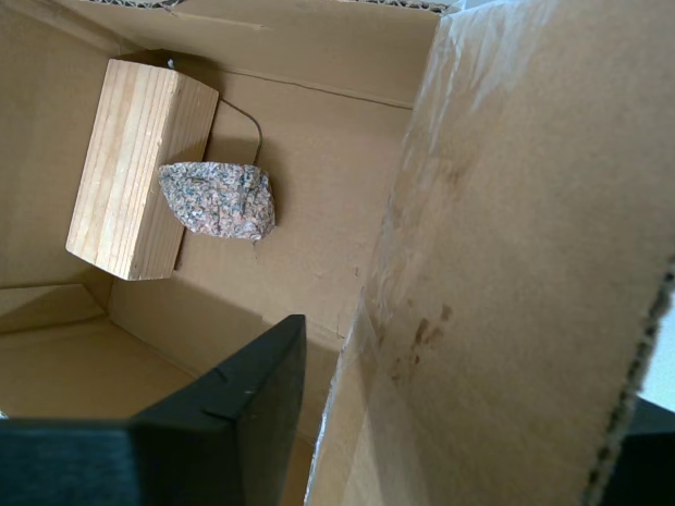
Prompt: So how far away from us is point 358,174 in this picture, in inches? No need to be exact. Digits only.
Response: 9

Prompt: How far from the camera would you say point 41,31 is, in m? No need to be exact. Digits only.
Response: 0.23

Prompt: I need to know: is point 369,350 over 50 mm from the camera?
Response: Yes.

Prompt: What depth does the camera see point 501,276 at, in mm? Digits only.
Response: 62

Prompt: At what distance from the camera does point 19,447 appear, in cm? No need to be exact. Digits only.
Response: 4

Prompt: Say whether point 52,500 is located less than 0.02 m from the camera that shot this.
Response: No.

